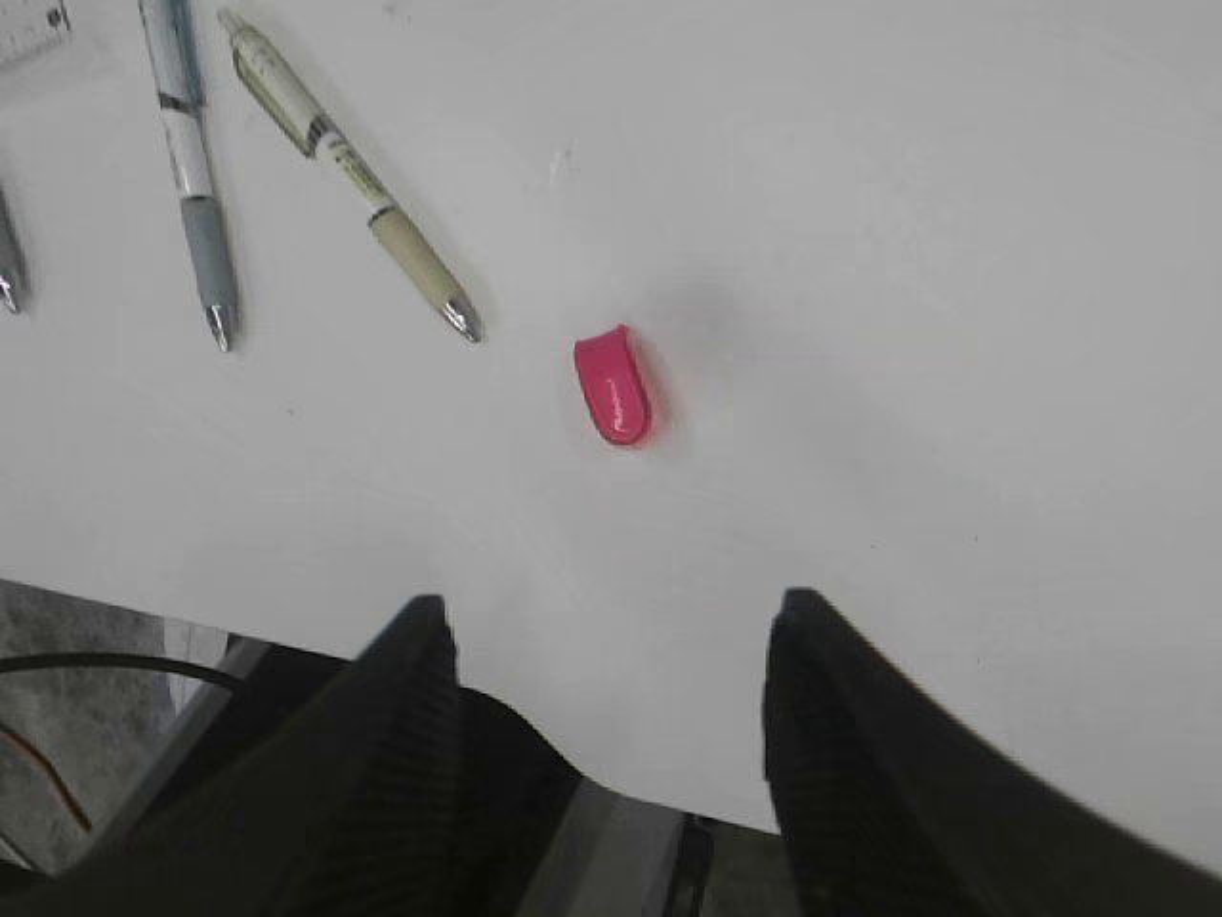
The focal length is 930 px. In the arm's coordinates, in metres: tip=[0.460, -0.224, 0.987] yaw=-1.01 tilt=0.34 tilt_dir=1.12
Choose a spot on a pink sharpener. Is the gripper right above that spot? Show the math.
Pink sharpener: at (615, 386)
Spot straight below the gripper: (704, 418)
Error right in the image ≈ -0.026 m
Error up in the image ≈ 0.014 m
Image right, in the arm's axes = (cos(yaw), sin(yaw)) = (cos(-1.01), sin(-1.01)) = (0.532, -0.847)
Image up, in the arm's axes = (-sin(yaw), cos(yaw)) = (0.847, 0.532)
Move = error right × image right + error up × image up = -0.026 × (0.532, -0.847) + 0.014 × (0.847, 0.532) = (-0.002, 0.029) m
New position = tip + move = (0.460, -0.224) + (-0.002, 0.029) = (0.458, -0.195) m
Distance to move = √((-0.002)² + 0.029²) = 0.029 m
Lined up (within 0.02 m)? 0.029 ≥ 0.02, so no
